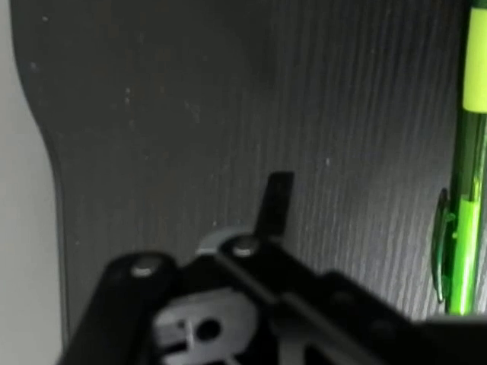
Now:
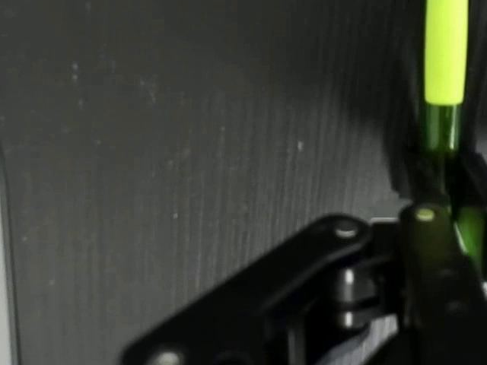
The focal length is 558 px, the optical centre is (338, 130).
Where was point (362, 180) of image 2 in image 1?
[383, 194]
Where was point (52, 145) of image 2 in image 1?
[104, 160]
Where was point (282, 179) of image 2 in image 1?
[311, 191]
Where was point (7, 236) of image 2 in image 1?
[61, 241]
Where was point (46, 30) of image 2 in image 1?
[102, 59]
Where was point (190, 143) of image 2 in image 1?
[229, 159]
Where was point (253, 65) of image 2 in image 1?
[287, 90]
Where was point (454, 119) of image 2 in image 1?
moved
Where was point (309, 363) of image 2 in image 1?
on the gripper
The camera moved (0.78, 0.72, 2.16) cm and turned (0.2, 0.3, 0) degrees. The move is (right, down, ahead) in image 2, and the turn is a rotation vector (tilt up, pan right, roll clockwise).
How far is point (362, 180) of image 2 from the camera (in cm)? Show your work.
In image 1: (383, 194)
Lens distortion: small
With the camera's turn undone = (383, 194) rotated by (-0.2, -0.3, 0) degrees = (380, 196)
Disparity in x = 380 - 362 = 18 px
Pixels from centre = 380 - 338 = 42 px
Depth = (focal length · move right - pixels from centre · move ahead) / disparity = (558 · 0.78 - 42 · 2.16) / 18 = (435.24 - 90.72) / 18 = 344.52 / 18 = 19.1 cm
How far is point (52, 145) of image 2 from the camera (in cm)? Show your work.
In image 1: (104, 160)
Lens distortion: small
With the camera's turn undone = (104, 160) rotated by (-0.2, -0.3, 0) degrees = (101, 162)
Disparity in x = 101 - 52 = 49 px
Pixels from centre = 101 - 338 = -237 px
Depth = (focal length · move right - pixels from centre · move ahead) / disparity = (558 · 0.78 - (-237) · 2.16) / 49 = (435.24 - (-511.92)) / 49 = 947.16 / 49 = 19.3 cm
